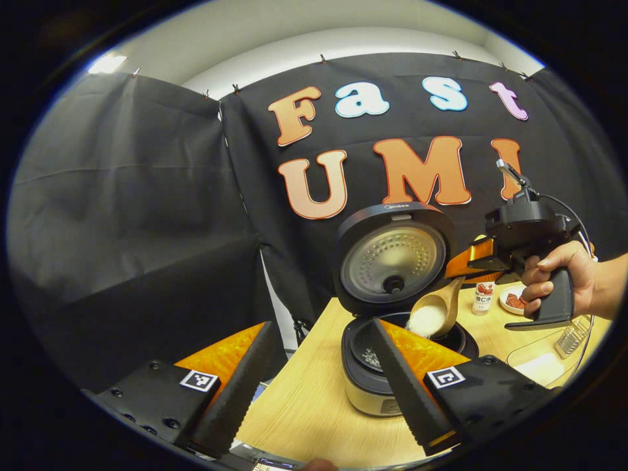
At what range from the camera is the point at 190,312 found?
0.625 meters

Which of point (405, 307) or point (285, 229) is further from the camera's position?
point (285, 229)

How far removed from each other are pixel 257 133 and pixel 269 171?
0.254 metres

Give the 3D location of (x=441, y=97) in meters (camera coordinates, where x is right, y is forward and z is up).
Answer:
(0.511, 0.547, 0.635)

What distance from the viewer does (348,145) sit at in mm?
752

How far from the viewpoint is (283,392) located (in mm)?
324

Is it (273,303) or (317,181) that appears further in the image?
(273,303)

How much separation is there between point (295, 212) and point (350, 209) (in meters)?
0.264

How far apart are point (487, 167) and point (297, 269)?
3.389 ft

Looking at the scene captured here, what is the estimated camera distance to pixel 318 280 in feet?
3.423

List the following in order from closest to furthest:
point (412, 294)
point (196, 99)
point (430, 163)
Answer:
point (412, 294), point (430, 163), point (196, 99)

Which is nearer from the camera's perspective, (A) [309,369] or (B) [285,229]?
(A) [309,369]

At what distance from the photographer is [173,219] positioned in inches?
25.61

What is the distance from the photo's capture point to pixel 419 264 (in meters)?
0.356

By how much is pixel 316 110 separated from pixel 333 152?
25.6 centimetres

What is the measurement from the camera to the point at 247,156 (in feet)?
3.159

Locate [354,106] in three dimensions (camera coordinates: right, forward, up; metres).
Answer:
(0.169, 0.707, 0.612)

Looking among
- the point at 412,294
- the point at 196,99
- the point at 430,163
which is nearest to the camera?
the point at 412,294

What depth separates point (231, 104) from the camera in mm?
936

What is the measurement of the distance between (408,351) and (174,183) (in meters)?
0.893

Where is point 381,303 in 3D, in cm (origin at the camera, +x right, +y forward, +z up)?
(14.1, 39.9, -16.0)

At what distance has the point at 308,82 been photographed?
2.490 feet

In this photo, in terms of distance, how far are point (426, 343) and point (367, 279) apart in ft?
0.936
